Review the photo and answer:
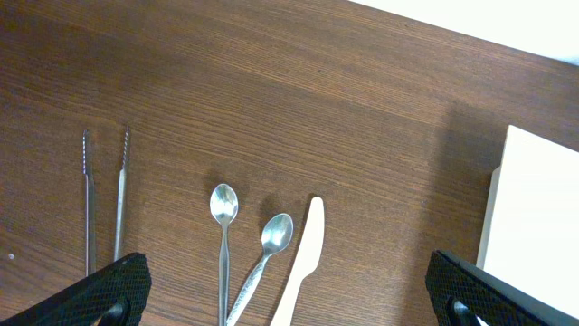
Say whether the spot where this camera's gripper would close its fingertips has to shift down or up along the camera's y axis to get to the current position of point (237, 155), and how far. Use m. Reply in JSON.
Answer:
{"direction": "up", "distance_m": 0.043}

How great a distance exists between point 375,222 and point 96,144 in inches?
12.10

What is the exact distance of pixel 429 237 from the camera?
1.036 feet

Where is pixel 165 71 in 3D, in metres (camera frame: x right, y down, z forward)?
(-0.145, -0.107, 0.338)

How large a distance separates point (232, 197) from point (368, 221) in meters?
0.146

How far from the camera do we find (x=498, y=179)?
11.48 inches

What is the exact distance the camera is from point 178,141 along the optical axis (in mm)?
317

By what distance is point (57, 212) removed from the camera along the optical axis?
11.19 inches

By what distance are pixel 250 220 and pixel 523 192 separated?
0.912 feet

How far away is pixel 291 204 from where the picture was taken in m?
0.310

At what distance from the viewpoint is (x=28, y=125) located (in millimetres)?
305

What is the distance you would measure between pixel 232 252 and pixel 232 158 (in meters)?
0.098

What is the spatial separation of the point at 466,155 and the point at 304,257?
0.748 feet

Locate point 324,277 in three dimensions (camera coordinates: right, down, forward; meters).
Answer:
(0.034, 0.114, 0.293)

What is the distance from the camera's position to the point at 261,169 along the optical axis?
317mm

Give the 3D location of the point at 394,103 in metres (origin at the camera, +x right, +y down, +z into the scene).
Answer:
(0.127, -0.073, 0.357)

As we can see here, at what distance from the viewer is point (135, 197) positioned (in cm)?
29.6

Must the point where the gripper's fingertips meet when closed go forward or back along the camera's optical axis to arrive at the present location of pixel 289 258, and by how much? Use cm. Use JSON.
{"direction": "forward", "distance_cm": 20.0}

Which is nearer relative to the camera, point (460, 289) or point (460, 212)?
point (460, 289)

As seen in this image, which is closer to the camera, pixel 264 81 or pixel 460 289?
pixel 460 289

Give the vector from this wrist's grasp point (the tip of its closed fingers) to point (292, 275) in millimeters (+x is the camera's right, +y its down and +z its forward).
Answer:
(3, 77, 195)

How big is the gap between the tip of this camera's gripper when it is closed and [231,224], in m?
0.214

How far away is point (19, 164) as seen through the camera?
29.3 cm

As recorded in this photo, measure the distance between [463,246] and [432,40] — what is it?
266 millimetres

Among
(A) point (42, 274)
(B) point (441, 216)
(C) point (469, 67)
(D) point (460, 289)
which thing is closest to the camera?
(D) point (460, 289)

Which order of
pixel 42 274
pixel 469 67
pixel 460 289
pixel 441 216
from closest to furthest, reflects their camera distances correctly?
pixel 460 289
pixel 42 274
pixel 441 216
pixel 469 67
